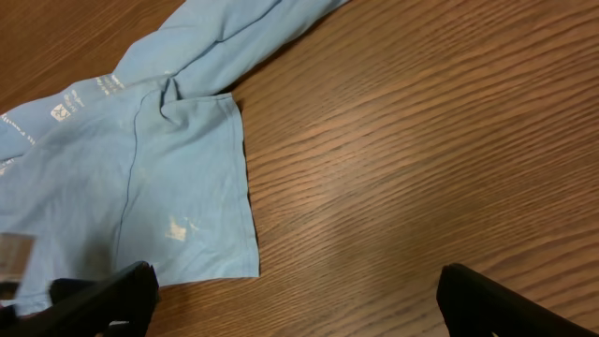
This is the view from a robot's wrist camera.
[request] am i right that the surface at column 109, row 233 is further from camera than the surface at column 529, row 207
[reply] Yes.
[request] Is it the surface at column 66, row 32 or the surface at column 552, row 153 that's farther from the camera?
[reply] The surface at column 66, row 32 is the farther one.
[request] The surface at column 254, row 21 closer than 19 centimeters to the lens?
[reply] No.
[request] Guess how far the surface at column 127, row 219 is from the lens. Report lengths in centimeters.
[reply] Approximately 33 centimeters.
